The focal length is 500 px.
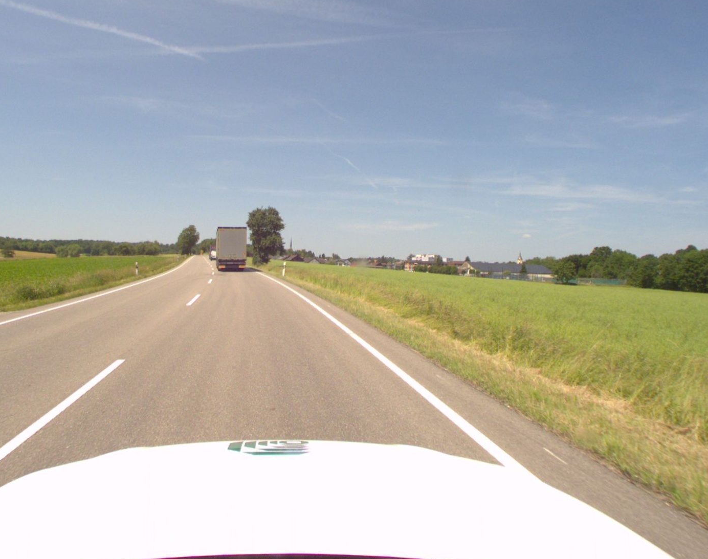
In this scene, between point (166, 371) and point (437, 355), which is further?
point (437, 355)

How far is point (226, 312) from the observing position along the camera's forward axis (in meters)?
12.8

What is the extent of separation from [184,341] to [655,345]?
10152 mm

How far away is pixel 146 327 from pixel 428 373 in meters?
6.46

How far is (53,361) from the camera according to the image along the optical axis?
6708 mm

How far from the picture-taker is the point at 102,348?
7758 mm

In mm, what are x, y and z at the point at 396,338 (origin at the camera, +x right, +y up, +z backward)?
(661, -1030, -9187)

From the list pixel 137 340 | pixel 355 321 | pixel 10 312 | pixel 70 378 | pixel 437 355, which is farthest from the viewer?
pixel 10 312

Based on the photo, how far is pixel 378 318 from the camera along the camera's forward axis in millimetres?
11644

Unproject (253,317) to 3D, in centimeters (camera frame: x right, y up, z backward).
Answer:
(-255, -92, -1204)

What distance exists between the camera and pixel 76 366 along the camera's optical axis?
6.42 meters

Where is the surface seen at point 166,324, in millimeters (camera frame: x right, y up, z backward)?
(-4250, -1008, -10582)

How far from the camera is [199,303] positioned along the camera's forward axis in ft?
50.8

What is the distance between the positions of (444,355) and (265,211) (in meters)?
72.6

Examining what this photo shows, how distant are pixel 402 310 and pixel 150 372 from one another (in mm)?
10546

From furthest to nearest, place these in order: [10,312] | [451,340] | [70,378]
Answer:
[10,312]
[451,340]
[70,378]

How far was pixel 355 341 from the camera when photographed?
872cm

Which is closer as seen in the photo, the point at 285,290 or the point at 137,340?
the point at 137,340

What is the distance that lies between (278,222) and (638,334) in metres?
66.0

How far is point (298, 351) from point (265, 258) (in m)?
70.0

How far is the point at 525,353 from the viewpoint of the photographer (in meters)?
9.40

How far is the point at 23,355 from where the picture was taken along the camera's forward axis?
7030 mm

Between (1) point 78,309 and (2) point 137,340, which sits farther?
(1) point 78,309
